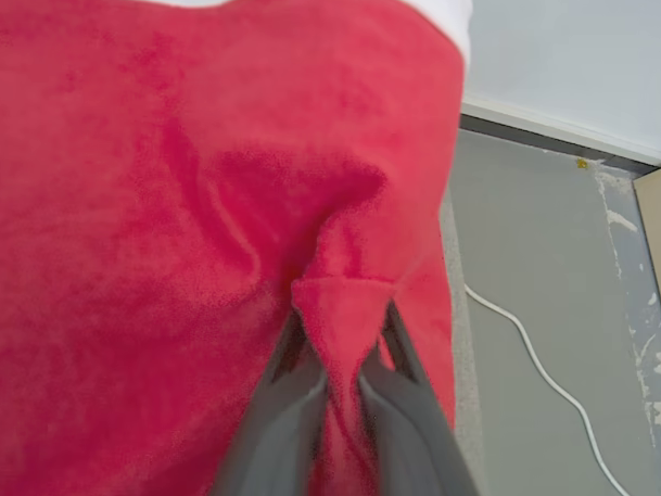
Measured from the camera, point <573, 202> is eighty-nine centimetres away.
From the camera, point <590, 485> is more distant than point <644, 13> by eleven centimetres.
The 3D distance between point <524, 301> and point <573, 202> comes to twenty-three centimetres.
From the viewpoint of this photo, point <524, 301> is seventy-seven centimetres away.
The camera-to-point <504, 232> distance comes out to eighty centimetres.
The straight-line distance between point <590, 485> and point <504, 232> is thirty-eight centimetres.
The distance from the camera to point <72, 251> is sixteen centimetres.
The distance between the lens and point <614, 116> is seventy-seven centimetres.
